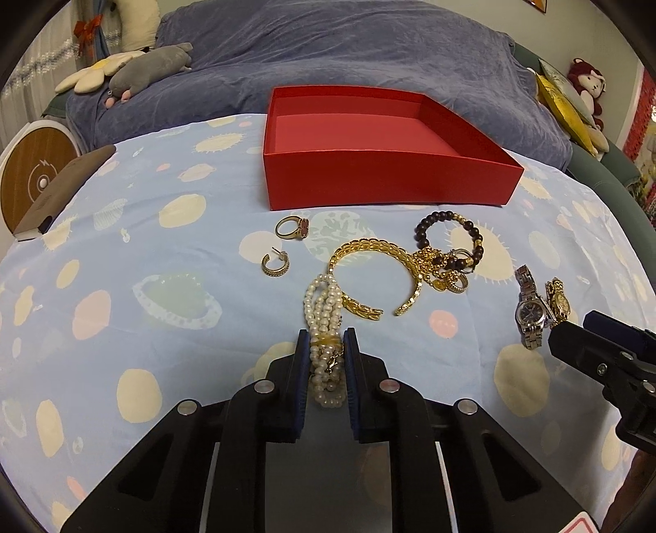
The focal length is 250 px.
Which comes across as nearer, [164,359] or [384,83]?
[164,359]

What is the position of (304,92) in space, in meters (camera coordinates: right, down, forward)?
(-0.036, -0.267, 0.299)

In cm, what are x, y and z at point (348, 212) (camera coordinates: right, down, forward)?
(1.4, -4.7, 18.6)

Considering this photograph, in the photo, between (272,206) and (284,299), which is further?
(272,206)

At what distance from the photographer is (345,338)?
11.3 centimetres

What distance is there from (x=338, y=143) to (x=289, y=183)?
13.5cm

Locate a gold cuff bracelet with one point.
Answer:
(375, 279)

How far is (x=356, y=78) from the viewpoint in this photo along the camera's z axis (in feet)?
2.005

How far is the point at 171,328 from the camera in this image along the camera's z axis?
0.413 ft

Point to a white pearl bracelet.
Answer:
(324, 324)

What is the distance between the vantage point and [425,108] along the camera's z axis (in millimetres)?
321

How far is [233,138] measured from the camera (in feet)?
0.900

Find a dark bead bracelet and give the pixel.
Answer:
(449, 238)

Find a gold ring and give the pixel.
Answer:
(292, 228)

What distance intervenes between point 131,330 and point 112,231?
0.119 metres

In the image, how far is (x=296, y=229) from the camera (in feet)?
0.569

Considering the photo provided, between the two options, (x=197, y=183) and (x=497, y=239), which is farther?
(x=197, y=183)

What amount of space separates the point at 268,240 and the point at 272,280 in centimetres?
3.4

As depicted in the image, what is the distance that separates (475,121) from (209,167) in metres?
0.871

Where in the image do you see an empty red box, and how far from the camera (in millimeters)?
(386, 174), 177 millimeters

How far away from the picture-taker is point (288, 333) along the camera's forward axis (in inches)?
5.18

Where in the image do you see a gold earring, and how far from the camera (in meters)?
[276,265], 0.158 meters

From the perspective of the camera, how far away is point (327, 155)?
0.158m
